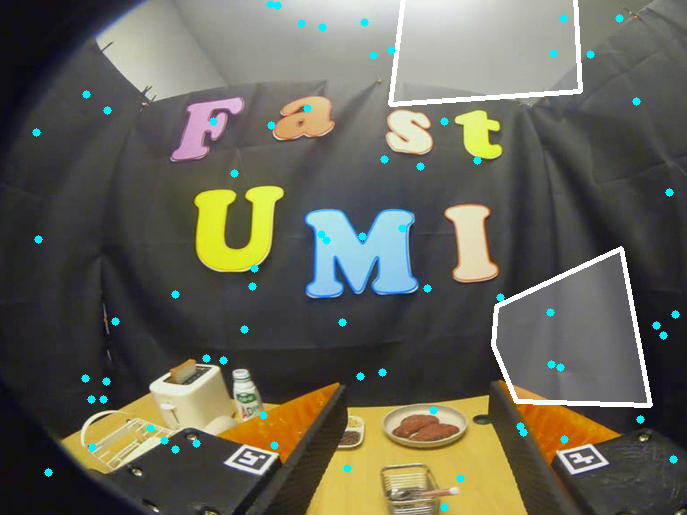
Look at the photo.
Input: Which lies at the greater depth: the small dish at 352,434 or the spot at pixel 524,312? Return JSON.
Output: {"result": "spot at pixel 524,312"}
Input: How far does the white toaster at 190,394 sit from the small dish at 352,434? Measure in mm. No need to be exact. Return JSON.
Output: {"result_mm": 356}
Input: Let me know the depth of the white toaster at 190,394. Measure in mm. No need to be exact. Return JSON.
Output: {"result_mm": 484}
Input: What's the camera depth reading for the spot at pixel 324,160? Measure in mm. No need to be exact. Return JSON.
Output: {"result_mm": 971}
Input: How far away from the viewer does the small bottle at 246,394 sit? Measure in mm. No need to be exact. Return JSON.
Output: {"result_mm": 531}
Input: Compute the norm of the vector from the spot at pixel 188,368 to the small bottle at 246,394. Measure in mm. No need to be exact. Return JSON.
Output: {"result_mm": 197}
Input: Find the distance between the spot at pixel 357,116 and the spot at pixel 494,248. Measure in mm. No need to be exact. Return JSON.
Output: {"result_mm": 763}
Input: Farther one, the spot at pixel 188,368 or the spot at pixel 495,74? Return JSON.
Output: {"result": "spot at pixel 495,74"}
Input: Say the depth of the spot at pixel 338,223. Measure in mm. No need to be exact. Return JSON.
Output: {"result_mm": 930}
